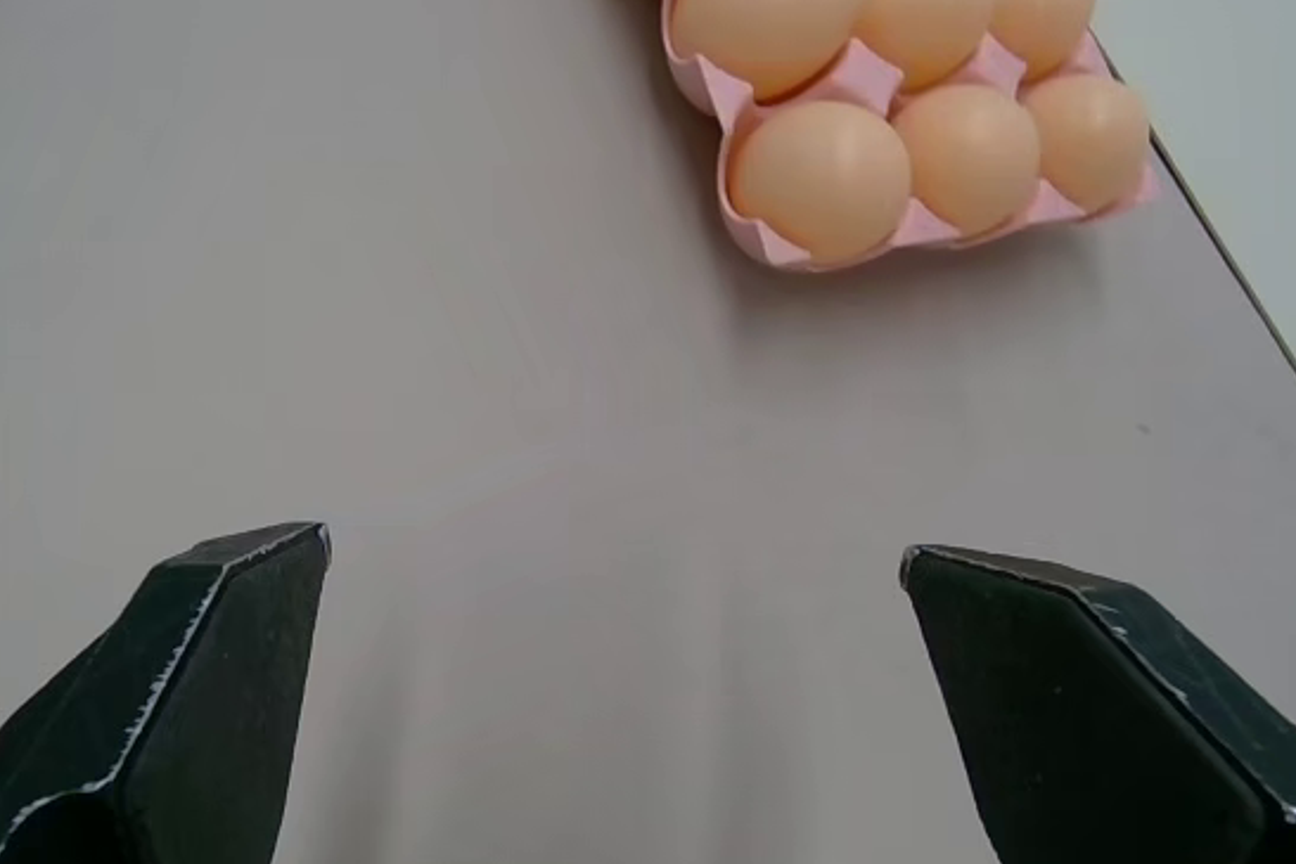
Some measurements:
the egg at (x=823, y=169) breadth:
4.0 centimetres
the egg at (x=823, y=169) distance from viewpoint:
21.7 centimetres
